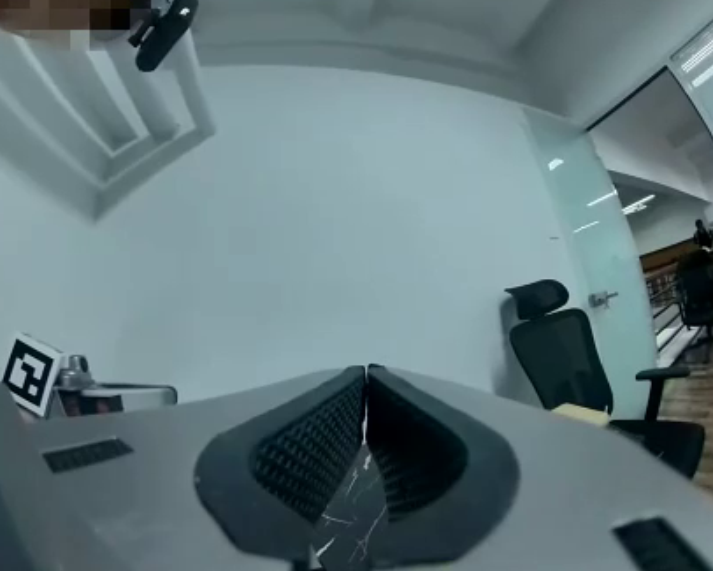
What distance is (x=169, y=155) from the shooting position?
3.191ft

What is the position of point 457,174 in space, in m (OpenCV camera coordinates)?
(0.531, -0.566, 1.250)

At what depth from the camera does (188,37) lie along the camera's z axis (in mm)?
557

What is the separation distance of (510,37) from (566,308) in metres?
2.45

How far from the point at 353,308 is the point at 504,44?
2.79 metres

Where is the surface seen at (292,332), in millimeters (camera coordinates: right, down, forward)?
(-236, 178, 991)

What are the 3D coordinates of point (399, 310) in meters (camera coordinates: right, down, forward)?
(0.173, 0.102, 1.084)

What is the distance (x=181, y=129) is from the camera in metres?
0.99

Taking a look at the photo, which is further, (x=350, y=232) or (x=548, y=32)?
(x=548, y=32)

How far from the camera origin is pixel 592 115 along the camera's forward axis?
1.42 meters

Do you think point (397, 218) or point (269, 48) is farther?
point (269, 48)

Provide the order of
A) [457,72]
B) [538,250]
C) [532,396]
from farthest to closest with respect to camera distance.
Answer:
[457,72]
[538,250]
[532,396]

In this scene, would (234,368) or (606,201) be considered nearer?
(234,368)

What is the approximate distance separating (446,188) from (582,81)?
1.85 m

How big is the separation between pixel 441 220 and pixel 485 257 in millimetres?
284

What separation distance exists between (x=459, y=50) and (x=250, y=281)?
2432 millimetres

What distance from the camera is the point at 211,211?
0.99 metres

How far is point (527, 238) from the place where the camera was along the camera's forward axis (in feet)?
4.21

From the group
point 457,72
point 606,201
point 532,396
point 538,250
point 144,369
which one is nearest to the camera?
point 144,369

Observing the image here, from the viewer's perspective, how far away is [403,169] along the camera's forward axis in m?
1.19

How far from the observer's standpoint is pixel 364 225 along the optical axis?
3.628ft

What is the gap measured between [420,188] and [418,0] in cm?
176.7

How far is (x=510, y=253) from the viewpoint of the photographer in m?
1.24
